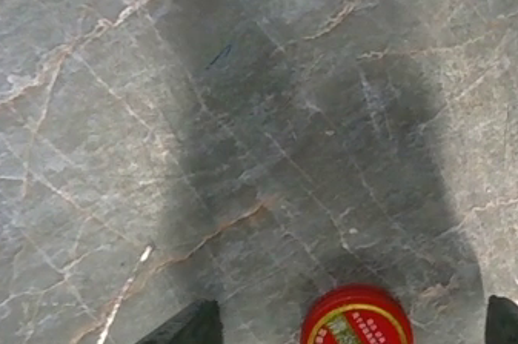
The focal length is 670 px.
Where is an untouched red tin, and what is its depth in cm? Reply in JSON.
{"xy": [355, 338], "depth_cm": 15.0}
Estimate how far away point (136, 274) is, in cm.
15.0
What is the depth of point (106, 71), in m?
0.136
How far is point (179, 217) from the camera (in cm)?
14.7
